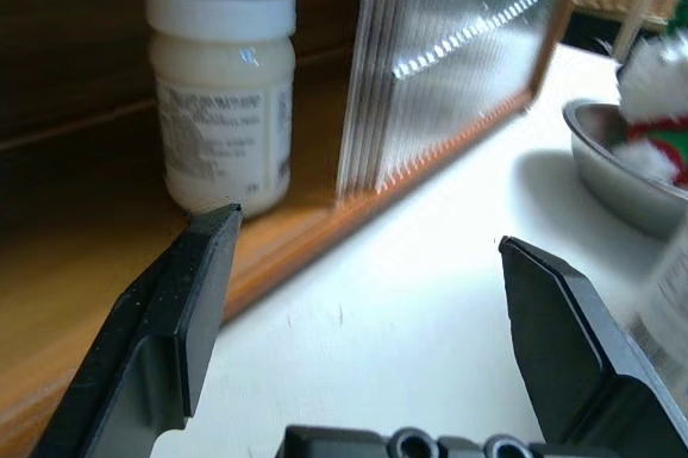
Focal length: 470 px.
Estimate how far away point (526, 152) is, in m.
0.355
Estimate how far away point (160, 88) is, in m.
0.194
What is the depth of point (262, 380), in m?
0.183
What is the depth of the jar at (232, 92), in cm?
19.3
